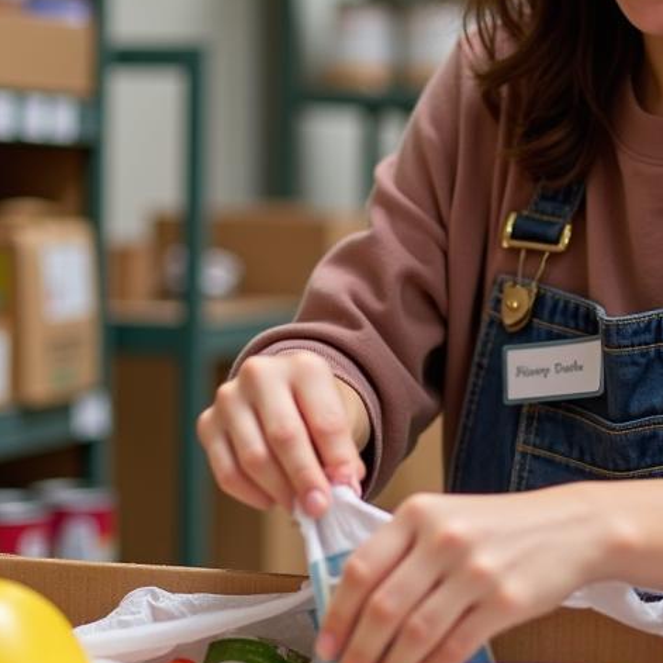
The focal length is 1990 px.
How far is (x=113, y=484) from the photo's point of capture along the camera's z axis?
13.8ft

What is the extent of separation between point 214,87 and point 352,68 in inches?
16.5

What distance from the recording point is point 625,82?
5.20ft

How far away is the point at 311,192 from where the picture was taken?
643 centimetres

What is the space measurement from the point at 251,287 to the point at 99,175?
1.08m

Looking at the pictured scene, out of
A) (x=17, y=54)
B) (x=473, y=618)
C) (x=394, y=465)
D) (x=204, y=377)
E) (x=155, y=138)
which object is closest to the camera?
(x=473, y=618)

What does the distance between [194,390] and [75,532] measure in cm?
51

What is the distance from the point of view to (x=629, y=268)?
149cm

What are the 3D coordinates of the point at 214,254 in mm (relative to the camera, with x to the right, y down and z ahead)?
(-264, -176, 4540)

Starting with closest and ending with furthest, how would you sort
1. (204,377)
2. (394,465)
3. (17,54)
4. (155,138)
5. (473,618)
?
(473,618)
(394,465)
(17,54)
(204,377)
(155,138)

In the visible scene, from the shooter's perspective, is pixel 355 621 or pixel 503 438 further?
pixel 503 438

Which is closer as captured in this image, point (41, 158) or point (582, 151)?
point (582, 151)

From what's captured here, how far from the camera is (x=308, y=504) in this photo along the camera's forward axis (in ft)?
3.84

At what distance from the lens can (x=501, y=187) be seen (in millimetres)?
1597

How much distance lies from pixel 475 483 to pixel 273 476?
373 mm

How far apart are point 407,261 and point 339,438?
356 mm

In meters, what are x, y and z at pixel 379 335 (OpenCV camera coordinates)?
(0.04, 0.00, 1.53)

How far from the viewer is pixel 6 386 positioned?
3.27m

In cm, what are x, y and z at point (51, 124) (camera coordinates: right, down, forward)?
(-47, -35, 336)

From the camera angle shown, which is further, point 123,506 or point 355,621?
point 123,506

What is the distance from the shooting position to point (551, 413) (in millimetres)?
1489

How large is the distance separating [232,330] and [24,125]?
81cm

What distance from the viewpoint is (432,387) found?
1608 millimetres
